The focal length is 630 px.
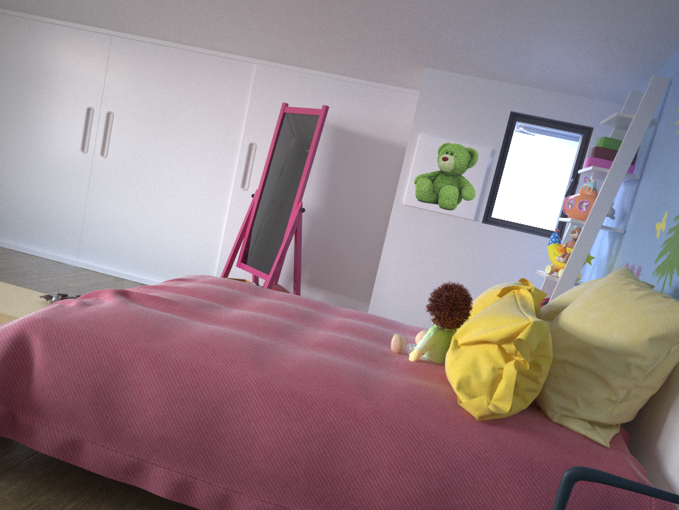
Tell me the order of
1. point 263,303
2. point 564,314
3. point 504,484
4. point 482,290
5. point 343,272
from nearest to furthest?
point 504,484, point 564,314, point 263,303, point 482,290, point 343,272

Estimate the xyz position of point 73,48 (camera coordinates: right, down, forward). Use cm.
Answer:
(-197, -153, 471)

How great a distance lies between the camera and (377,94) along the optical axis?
434 cm

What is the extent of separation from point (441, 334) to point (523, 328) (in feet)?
1.70

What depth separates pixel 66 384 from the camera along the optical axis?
1.78m

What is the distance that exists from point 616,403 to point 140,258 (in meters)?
3.73

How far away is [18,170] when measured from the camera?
4856mm

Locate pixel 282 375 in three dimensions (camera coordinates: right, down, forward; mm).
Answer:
(-169, 359, 1849)

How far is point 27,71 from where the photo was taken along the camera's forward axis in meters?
4.79

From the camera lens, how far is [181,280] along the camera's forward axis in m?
2.97

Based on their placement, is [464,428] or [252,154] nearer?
[464,428]

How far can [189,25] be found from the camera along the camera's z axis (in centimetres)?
419

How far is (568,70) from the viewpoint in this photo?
3.51 metres

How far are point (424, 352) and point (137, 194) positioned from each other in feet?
10.4

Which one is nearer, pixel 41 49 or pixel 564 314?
pixel 564 314

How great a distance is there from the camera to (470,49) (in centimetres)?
357

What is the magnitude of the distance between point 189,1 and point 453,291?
2647 millimetres

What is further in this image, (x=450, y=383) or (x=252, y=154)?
(x=252, y=154)

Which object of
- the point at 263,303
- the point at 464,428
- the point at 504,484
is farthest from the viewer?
the point at 263,303

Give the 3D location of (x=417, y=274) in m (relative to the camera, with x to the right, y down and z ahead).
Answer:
(0.50, 0.12, 4.00)

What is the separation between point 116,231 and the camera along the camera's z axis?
4.75 meters

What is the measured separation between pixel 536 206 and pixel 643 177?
2.89 feet

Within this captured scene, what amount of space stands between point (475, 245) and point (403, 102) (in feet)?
3.69
